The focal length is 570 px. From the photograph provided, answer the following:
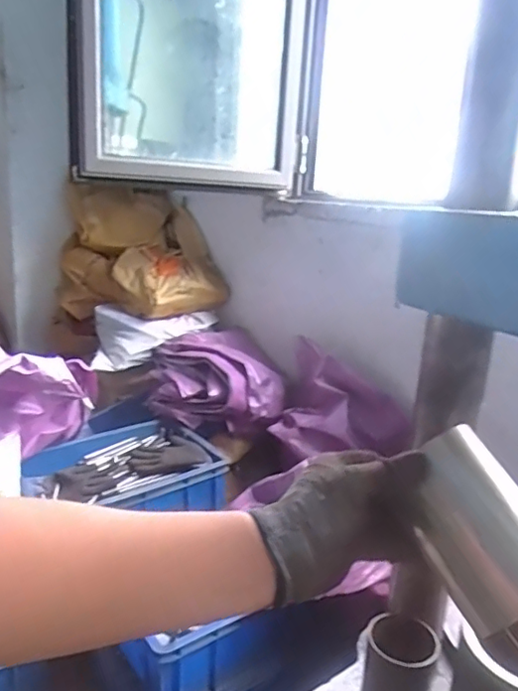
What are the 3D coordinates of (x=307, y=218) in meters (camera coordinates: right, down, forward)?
(0.122, -0.321, 1.445)

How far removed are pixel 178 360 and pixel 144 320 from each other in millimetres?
262

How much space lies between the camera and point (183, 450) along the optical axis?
4.070ft

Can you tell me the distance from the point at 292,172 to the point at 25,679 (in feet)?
4.23

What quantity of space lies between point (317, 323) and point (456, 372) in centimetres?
110.4

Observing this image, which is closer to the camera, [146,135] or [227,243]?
[227,243]

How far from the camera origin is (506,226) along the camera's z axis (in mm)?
413

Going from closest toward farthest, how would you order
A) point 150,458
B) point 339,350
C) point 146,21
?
point 150,458, point 339,350, point 146,21

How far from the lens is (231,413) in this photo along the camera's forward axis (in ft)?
4.32

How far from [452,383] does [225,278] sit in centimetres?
137.1

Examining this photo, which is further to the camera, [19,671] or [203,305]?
[203,305]

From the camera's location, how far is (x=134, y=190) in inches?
67.77

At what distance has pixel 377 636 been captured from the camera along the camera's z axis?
0.59 m

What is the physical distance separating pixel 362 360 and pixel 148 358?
61.3 cm

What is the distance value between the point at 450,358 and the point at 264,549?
0.860 feet

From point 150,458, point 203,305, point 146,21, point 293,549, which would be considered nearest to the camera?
point 293,549

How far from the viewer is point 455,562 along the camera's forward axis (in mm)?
415

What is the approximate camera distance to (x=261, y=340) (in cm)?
178.5

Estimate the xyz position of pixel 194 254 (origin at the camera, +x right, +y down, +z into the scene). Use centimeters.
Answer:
(-20.6, -29.2, 183.2)

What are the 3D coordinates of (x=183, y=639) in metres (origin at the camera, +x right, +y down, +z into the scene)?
(-0.116, 0.447, 0.852)

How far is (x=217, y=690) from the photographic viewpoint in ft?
3.03

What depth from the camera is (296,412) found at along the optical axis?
1.35 metres

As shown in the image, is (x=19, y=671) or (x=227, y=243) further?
(x=227, y=243)
